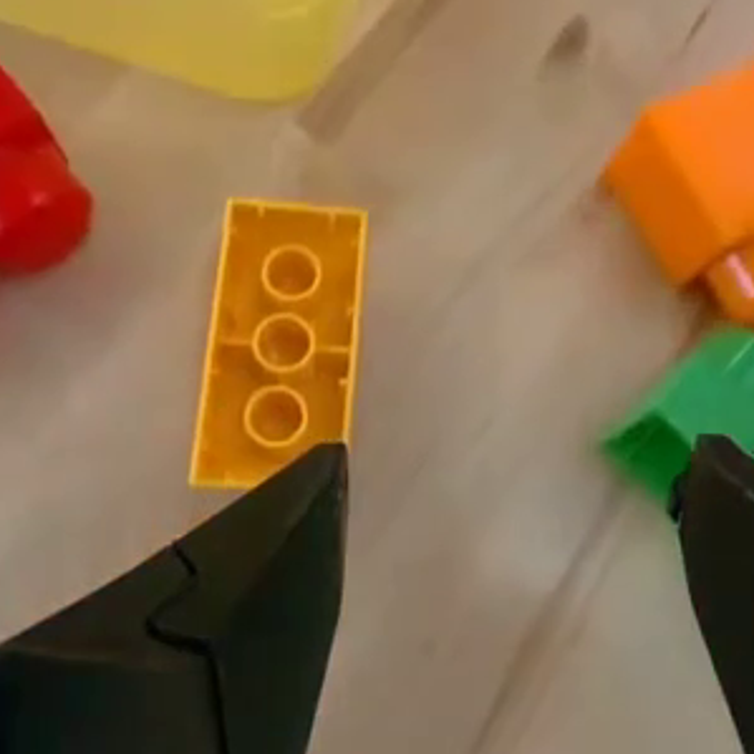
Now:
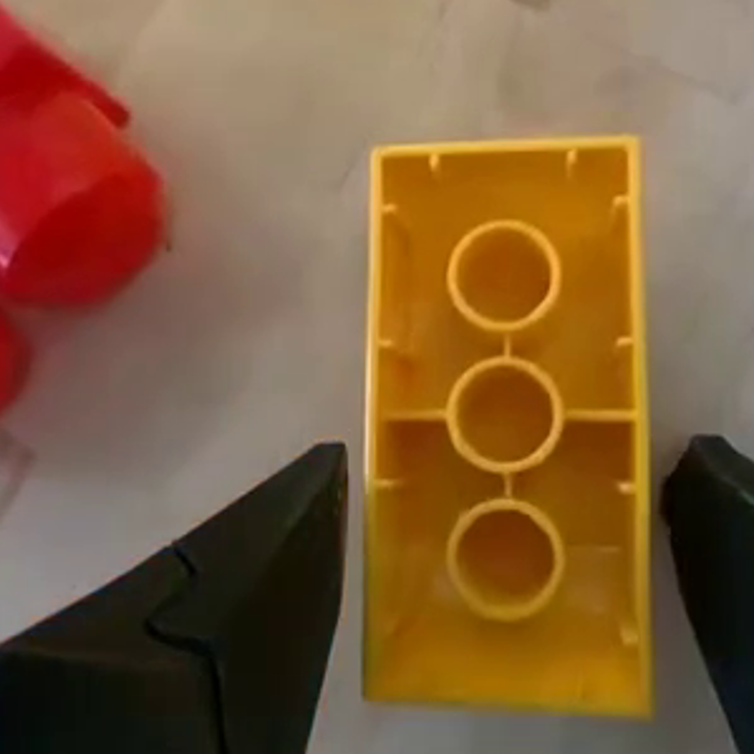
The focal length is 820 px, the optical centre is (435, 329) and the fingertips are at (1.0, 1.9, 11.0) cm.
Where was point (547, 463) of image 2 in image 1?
[304, 369]
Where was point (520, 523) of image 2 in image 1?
[286, 398]
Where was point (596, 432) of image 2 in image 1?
[332, 356]
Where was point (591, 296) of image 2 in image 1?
[336, 288]
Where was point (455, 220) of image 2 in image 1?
[268, 241]
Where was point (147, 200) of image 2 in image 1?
[85, 214]
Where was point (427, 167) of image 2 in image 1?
[256, 213]
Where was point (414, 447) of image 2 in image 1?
[230, 356]
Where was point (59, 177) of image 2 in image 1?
[36, 192]
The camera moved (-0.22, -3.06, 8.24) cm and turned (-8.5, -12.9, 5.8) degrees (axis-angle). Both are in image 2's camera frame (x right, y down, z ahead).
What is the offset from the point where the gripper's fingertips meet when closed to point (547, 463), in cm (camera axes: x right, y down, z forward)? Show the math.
Same point in image 1: (304, 369)
Lens distortion: small
With the camera's turn undone = (304, 369) rotated by (8.5, 12.9, -5.8) degrees = (488, 251)
Parallax in y = 251 - 463 = -212 px
Pixels from centre = 251 - 329 = -78 px
Depth = (focal length * move down - pixels from centre * move ahead) / parallax = (820 * (-3.06) - (-78) * 8.24) / (-212) = (-2509.2 - (-642.72)) / (-212) = -1866.48 / (-212) = 8.8 cm
Right of the camera = (x - centre x) * depth / focal length = (547 - 435) * 8.8 / 820 = 1.2 cm
Down from the camera = (y - centre y) * depth / focal length = (463 - 329) * 8.8 / 820 = 1.4 cm
Offset = (right, down, depth) - fingertips = (1.2, 1.4, 8.8) - (1.0, 1.9, 11.0) = (0.2, -0.5, -2.2) cm
Between the fingers? maybe
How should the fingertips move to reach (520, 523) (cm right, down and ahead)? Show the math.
Same point in image 1: (286, 398)
Lens distortion: small
With the camera's turn undone = (286, 398) rotated by (8.5, 12.9, -5.8) degrees = (474, 281)
Parallax in y = 281 - 523 = -242 px
Pixels from centre = 281 - 329 = -48 px
Depth = (focal length * move down - pixels from centre * move ahead) / parallax = (820 * (-3.06) - (-48) * 8.24) / (-242) = (-2509.2 - (-395.52)) / (-242) = -2113.68 / (-242) = 8.7 cm
Right of the camera = (x - centre x) * depth / focal length = (520 - 435) * 8.7 / 820 = 0.9 cm
Down from the camera = (y - centre y) * depth / focal length = (523 - 329) * 8.7 / 820 = 2.1 cm
Offset = (right, down, depth) - fingertips = (0.9, 2.1, 8.7) - (1.0, 1.9, 11.0) = (-0.1, 0.2, -2.3) cm
Between the fingers? yes
